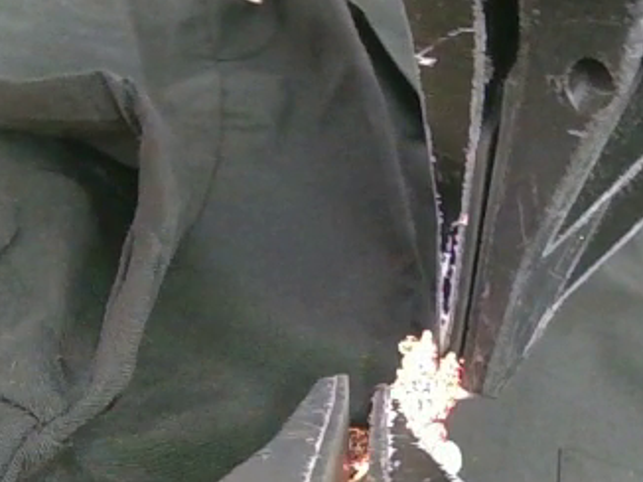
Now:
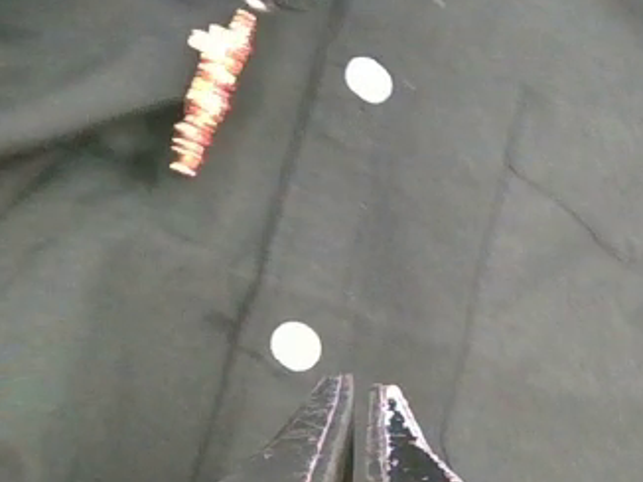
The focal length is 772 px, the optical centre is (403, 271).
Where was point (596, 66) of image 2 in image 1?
[611, 429]
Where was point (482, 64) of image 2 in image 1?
[528, 436]
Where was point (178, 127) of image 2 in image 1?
out of view
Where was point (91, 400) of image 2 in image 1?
out of view
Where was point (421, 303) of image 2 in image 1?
out of view
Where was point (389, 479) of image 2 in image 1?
on the gripper
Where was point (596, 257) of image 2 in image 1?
out of view
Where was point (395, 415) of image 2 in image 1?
on the gripper
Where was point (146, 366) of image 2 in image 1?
out of view
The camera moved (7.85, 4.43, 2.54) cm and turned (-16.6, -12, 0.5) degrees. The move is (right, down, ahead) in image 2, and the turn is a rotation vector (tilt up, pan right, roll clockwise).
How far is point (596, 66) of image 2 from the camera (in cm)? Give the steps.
Match in image 1: (611, 429)
Lens distortion: small
With the camera's turn undone = (611, 429) rotated by (16.6, 12, -0.5) degrees = (794, 203)
Parallax in x = 794 - 596 = 198 px
Pixels from centre = 794 - 403 = 391 px
Depth = (focal length * move right - pixels from centre * move ahead) / parallax = (772 * 7.85 - 391 * 2.54) / 198 = (6060.2 - 993.14) / 198 = 5067.06 / 198 = 25.6 cm
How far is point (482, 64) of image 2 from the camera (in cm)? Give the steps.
Match in image 1: (528, 436)
Lens distortion: small
With the camera's turn undone = (528, 436) rotated by (16.6, 12, -0.5) degrees = (700, 210)
Parallax in x = 700 - 482 = 218 px
Pixels from centre = 700 - 403 = 297 px
Depth = (focal length * move right - pixels from centre * move ahead) / parallax = (772 * 7.85 - 297 * 2.54) / 218 = (6060.2 - 754.38) / 218 = 5305.82 / 218 = 24.3 cm
